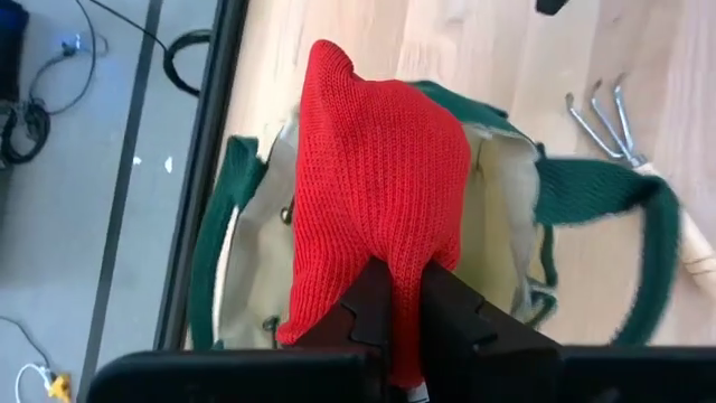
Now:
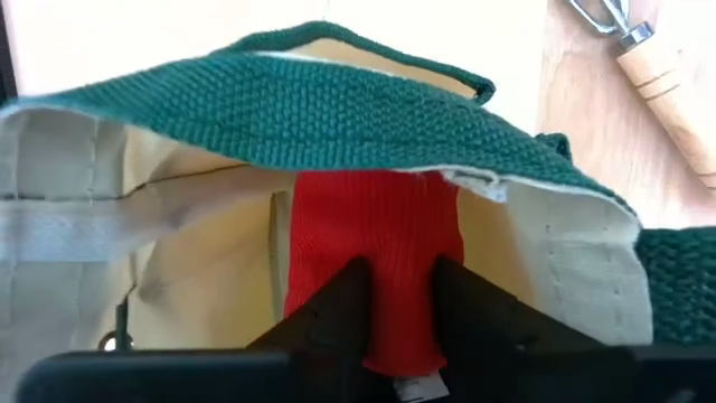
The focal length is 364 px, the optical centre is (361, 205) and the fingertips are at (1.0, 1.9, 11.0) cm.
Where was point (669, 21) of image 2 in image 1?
[665, 156]
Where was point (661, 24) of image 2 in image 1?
[656, 157]
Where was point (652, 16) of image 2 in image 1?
[650, 151]
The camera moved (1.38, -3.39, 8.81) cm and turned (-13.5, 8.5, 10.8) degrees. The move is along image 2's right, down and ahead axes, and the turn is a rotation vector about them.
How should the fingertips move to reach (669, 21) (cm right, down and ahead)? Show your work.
Match in image 1: (665, 156)
Lens distortion: small
With the camera's turn undone = (665, 156) rotated by (13.5, -8.5, -10.8) degrees = (580, 23)
Disparity in x = 580 − 669 = -89 px
Pixels from centre = 580 − 361 = 219 px
Depth = (focal length × move right − pixels from centre × move ahead) / disparity = (364 × 1.38 − 219 × 8.81) / (-89) = (502.32 − 1929.39) / (-89) = -1427.07 / (-89) = 16.0 cm
Right of the camera ≈ 13.7 cm
Down from the camera ≈ -8.1 cm
Offset = (right, down, depth) − fingertips = (13.7, -8.1, 16.0) − (1.0, 1.9, 11.0) = (12.7, -10.0, 5.0) cm
Between the fingers? no
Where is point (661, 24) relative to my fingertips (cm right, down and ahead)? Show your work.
Match in image 1: (656, 157)
Lens distortion: small
With the camera's turn undone = (656, 157) rotated by (13.5, -8.5, -10.8) degrees = (572, 26)
Disparity in x = 572 − 661 = -89 px
Pixels from centre = 572 − 361 = 211 px
Depth = (focal length × move right − pixels from centre × move ahead) / disparity = (364 × 1.38 − 211 × 8.81) / (-89) = (502.32 − 1858.91) / (-89) = -1356.59 / (-89) = 15.2 cm
Right of the camera ≈ 12.7 cm
Down from the camera ≈ -7.6 cm
Offset = (right, down, depth) − fingertips = (12.7, -7.6, 15.2) − (1.0, 1.9, 11.0) = (11.7, -9.5, 4.2) cm
Between the fingers? no
